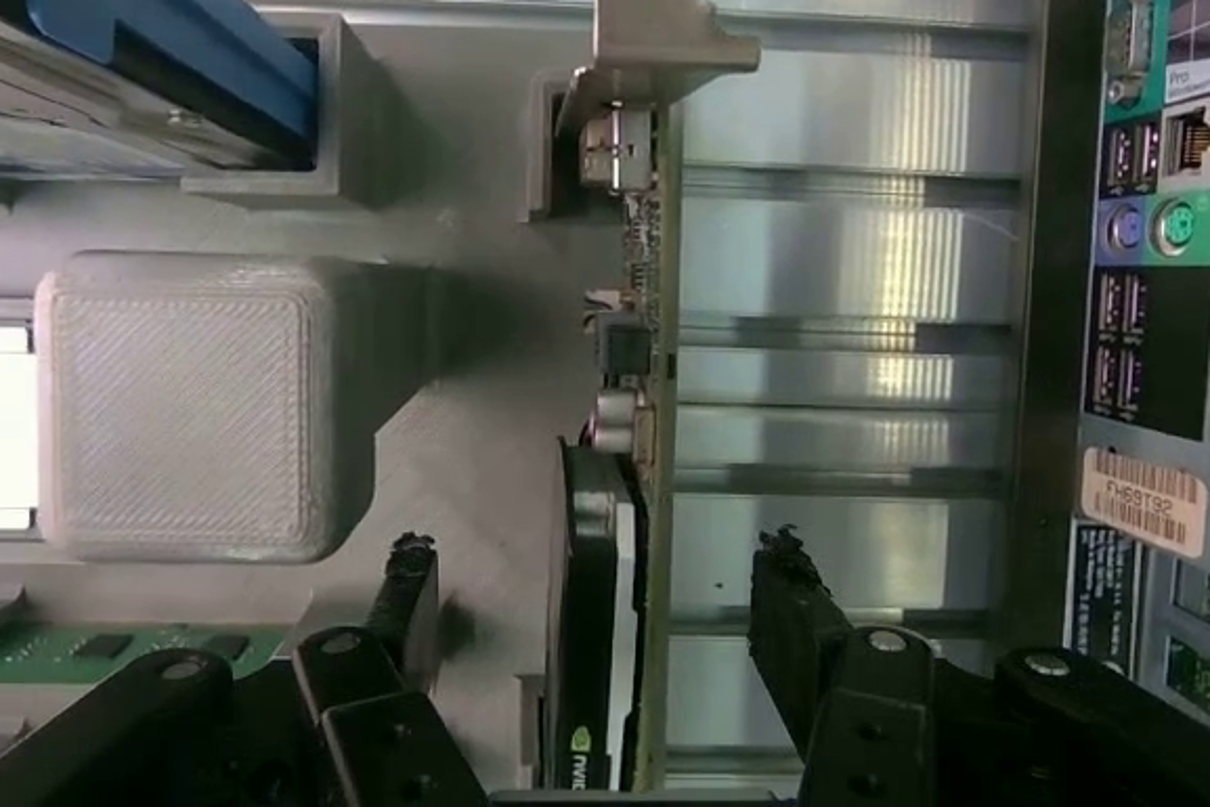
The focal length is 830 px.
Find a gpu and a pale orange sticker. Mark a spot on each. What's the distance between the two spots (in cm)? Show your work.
Gpu: pixel (596, 663), depth ≈ 14.2 cm
Pale orange sticker: pixel (1141, 499), depth ≈ 18.6 cm
Offset in the image plane ≈ 12.8 cm
Depth offset = 18.6 − 14.2 = 4.4 cm
Straight-line distance = √(offset in the image plane² + depth offset²) = √(12.8² + 4.4²) = 13.5 cm
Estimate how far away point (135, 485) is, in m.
0.073
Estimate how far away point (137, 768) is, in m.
0.079
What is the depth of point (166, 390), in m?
0.073
